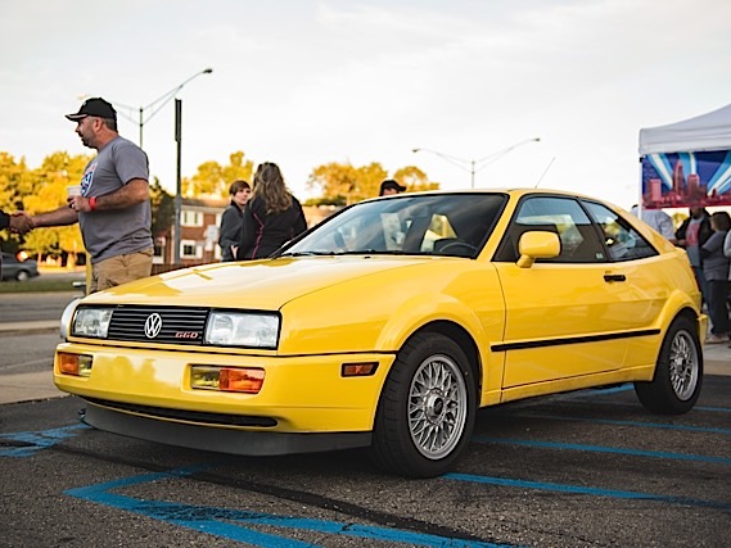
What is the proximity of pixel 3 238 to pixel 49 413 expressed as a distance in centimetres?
6984

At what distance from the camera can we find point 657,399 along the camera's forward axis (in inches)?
242

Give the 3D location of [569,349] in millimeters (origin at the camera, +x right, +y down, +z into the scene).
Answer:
(1155, 429, 5234)

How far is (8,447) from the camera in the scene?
16.4 feet

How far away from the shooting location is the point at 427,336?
4.32 metres

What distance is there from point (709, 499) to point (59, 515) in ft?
8.78

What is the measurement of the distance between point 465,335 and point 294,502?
4.15 feet

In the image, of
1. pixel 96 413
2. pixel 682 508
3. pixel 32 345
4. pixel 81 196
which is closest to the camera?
pixel 682 508

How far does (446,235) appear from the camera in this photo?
523 centimetres

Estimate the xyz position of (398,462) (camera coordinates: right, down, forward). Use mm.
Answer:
(149, 844, 4137)

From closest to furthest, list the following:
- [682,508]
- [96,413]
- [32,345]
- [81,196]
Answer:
[682,508] < [96,413] < [81,196] < [32,345]

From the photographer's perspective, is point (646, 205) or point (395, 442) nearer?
point (395, 442)

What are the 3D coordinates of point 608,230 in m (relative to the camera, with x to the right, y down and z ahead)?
(1.57, -0.28, 6.00)

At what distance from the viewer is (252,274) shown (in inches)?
181

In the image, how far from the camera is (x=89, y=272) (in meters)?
8.85

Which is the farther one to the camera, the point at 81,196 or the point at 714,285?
the point at 714,285

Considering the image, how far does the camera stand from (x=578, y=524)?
11.6 ft

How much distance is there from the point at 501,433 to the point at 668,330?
4.80 ft

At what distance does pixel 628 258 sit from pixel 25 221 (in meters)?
3.95

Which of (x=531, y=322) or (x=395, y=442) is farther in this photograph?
(x=531, y=322)

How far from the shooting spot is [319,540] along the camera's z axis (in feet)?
10.9

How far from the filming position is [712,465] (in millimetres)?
4628

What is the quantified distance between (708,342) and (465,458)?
820cm
